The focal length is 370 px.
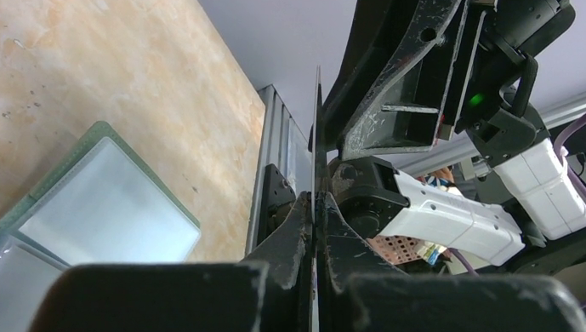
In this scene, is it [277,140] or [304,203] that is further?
[277,140]

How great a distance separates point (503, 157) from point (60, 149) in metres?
0.346

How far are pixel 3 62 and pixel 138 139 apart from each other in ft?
0.316

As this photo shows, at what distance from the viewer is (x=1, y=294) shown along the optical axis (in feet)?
0.522

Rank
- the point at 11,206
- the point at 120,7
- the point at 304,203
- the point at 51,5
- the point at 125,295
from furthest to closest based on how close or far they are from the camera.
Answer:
the point at 120,7, the point at 51,5, the point at 11,206, the point at 304,203, the point at 125,295

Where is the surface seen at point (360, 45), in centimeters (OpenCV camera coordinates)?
(3.7, -6.5, 19.5)

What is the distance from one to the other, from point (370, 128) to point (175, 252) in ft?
0.487

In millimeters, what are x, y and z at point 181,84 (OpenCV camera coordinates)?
(-113, -83, 377)

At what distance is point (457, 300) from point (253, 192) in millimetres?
416

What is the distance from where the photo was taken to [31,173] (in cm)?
20.1

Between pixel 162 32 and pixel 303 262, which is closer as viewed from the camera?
pixel 303 262

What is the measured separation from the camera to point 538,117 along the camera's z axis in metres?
0.306

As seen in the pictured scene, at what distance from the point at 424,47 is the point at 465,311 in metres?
0.172

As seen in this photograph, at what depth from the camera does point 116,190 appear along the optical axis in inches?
8.32

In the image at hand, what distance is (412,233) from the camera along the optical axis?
0.411 m

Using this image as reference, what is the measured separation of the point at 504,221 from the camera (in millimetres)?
438

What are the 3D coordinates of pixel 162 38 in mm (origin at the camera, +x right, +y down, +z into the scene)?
(-132, -129, 374)

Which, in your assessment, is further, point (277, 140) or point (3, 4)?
point (277, 140)

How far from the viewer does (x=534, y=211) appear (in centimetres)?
39.3

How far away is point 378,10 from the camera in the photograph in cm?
19.8

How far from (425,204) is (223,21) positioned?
42.3 centimetres

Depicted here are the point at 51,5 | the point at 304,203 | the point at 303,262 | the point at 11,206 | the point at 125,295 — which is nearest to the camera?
the point at 125,295

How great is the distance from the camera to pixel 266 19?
0.587 metres
